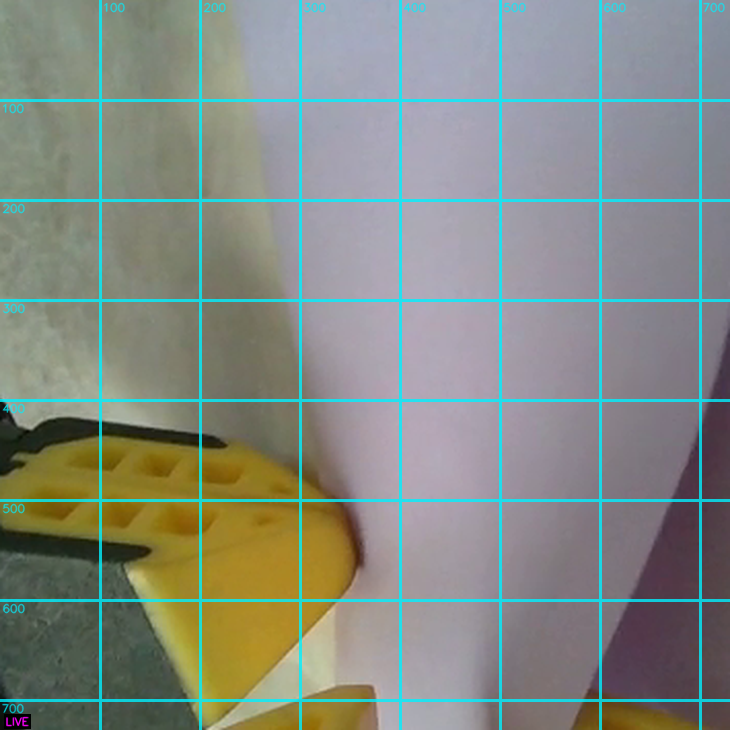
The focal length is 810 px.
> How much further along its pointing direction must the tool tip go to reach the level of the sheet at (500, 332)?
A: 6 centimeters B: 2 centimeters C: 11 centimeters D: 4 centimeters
D
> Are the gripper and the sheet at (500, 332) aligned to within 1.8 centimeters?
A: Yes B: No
B
